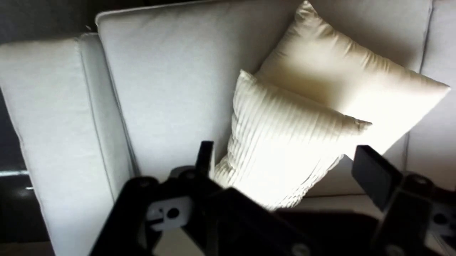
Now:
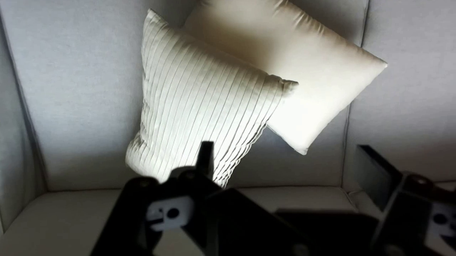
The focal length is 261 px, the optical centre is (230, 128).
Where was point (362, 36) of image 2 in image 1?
[422, 58]
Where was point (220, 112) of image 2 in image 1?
[305, 150]
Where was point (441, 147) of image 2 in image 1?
out of view
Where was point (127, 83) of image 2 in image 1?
[210, 116]
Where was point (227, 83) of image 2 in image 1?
[310, 126]
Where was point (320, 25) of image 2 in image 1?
[385, 62]
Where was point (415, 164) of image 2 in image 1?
out of view
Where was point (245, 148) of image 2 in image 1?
[322, 174]
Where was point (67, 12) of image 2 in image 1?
[162, 63]
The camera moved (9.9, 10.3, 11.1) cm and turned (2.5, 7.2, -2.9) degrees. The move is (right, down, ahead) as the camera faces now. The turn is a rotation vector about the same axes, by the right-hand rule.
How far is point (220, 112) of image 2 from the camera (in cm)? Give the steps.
Same point in image 1: (305, 150)
Lens distortion: small
With the camera's turn undone = (305, 150) rotated by (-2.5, -7.2, 2.9) degrees = (269, 164)
Parallax in y = 164 - 112 = 52 px
Pixels from centre = 164 - 128 = 36 px
Depth = (focal length * move down - pixels from centre * move ahead) / parallax = (261 * 10.3 - 36 * 11.1) / 52 = (2688.3 - 399.6) / 52 = 2288.7 / 52 = 44.0 cm
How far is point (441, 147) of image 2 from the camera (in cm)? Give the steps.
Same point in image 1: out of view, so can't triangulate
Depth ~ 75.6 cm
